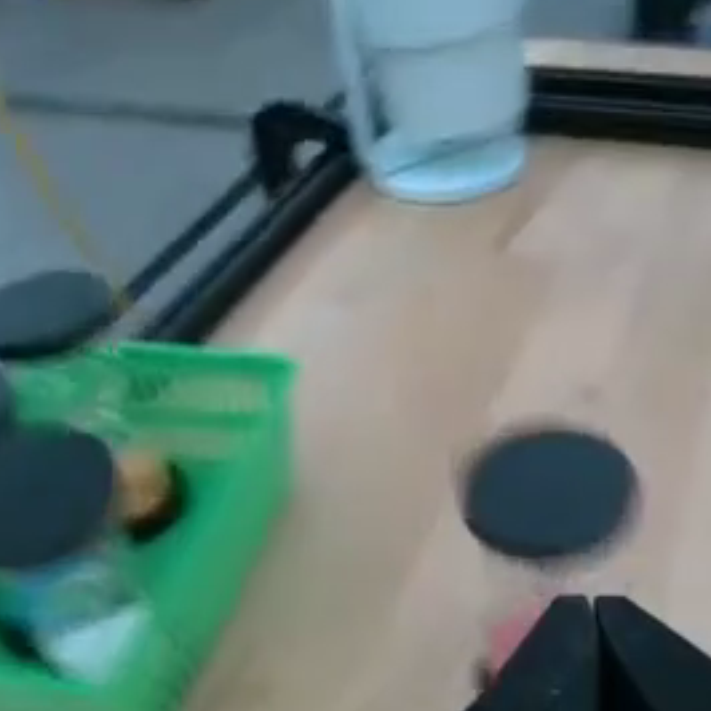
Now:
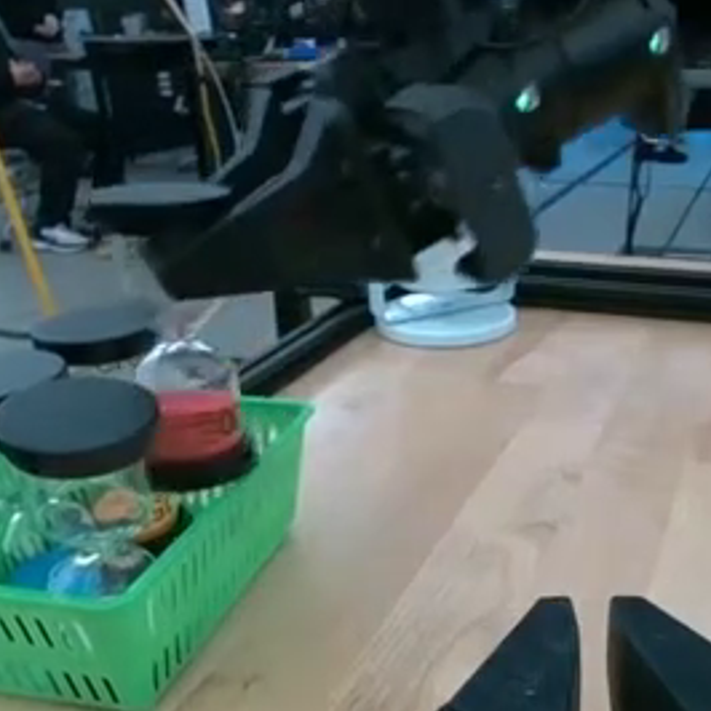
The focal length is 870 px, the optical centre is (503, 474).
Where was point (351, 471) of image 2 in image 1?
[350, 396]
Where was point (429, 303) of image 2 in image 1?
[424, 142]
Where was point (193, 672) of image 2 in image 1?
[203, 682]
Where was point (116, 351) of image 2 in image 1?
[59, 343]
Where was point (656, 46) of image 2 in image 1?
out of view
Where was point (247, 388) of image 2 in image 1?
[228, 285]
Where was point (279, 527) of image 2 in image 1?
[276, 494]
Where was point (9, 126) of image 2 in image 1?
out of view
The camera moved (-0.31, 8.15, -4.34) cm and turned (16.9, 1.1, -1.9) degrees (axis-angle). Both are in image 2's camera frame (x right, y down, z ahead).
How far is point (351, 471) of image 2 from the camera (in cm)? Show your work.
Same point in image 1: (350, 396)
Lens distortion: small
Corrected for the turn = (350, 396) rotated by (-16.9, -1.1, 1.9) degrees = (328, 650)
Shift in y = 650 - 471 = 179 px
Pixels from centre = 650 - 474 = 176 px
Depth = (focal length * move down - pixels from centre * move ahead) / shift = (870 * 8.15 - 176 * (-4.34)) / 179 = (7090.5 - (-763.84)) / 179 = 7854.34 / 179 = 43.9 cm
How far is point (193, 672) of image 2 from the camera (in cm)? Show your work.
Same point in image 1: (203, 682)
Lens distortion: small
Corrected for the turn = (203, 682) rotated by (-16.9, -1.1, 1.9) degrees = (133, 974)
Shift in y = 974 - 672 = 302 px
Pixels from centre = 974 - 474 = 500 px
Depth = (focal length * move down - pixels from centre * move ahead) / shift = (870 * 8.15 - 500 * (-4.34)) / 302 = (7090.5 - (-2170)) / 302 = 9260.5 / 302 = 30.7 cm
